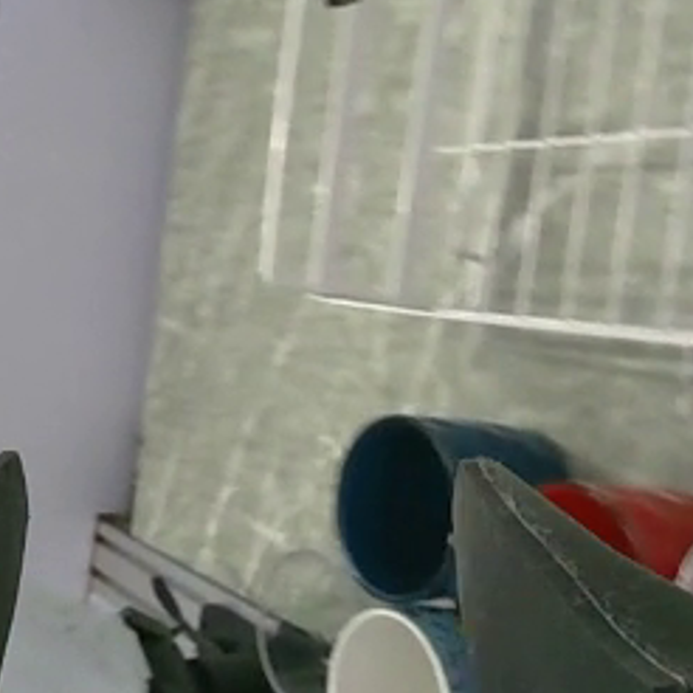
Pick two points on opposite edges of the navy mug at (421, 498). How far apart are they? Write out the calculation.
Physical span ≈ 9.9 cm
Edge pixels: (353, 568), (493, 425)
Span in pixels = √((493 - 353)² + (568 - 425)²) = 200 px
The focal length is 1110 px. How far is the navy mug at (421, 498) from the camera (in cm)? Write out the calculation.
Depth = focal length · physical span / span in pixels = 1110 · 9.9 / 200 = 54.9 cm
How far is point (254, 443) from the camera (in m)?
0.782
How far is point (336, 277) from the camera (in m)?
0.718
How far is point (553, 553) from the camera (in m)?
0.105
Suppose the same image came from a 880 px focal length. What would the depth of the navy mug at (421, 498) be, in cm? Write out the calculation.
Depth = focal length · physical span / span in pixels = 880 · 9.9 / 200 = 43.6 cm
